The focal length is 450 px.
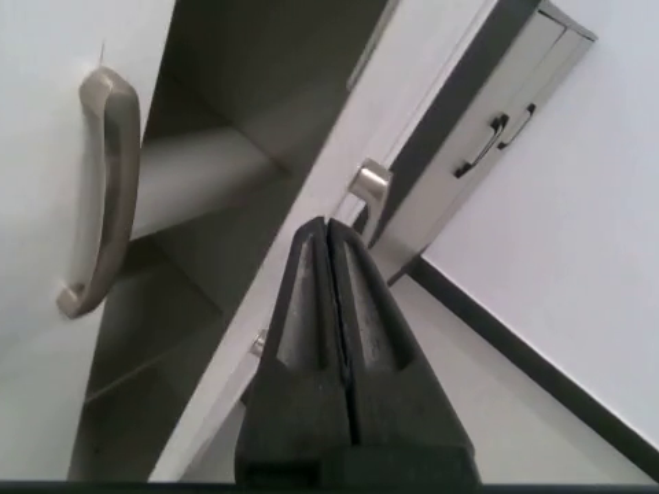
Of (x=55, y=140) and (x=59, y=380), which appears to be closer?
(x=55, y=140)

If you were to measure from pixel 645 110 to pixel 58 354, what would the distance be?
1.200 m

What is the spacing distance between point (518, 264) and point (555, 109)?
0.414 m

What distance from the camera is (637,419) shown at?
4.151 ft

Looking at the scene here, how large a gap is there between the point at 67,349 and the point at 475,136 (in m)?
0.635

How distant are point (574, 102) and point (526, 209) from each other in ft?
0.910

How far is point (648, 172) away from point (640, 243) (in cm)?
17.1

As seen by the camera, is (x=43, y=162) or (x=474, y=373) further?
(x=474, y=373)

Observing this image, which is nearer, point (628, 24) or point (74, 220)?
point (74, 220)

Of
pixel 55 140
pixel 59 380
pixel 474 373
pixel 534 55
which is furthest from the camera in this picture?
pixel 474 373

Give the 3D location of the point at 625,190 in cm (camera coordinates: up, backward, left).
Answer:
(13.1, -109.0, -68.1)

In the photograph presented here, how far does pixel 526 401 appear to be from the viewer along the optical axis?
1.315m

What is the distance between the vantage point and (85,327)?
201 millimetres

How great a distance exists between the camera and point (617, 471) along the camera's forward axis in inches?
50.64

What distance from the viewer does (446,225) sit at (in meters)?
1.331

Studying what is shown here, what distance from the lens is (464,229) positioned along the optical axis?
1315 millimetres

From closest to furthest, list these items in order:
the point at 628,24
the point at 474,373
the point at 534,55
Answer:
1. the point at 534,55
2. the point at 628,24
3. the point at 474,373

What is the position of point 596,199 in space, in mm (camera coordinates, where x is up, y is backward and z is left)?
(113, -1125, -637)

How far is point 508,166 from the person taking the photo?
119.6 cm

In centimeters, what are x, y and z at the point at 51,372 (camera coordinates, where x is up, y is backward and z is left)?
(-6.0, -19.7, 13.2)

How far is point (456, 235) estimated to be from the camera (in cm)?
133.4

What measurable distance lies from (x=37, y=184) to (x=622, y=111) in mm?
1195

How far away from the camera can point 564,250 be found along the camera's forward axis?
1.202 meters
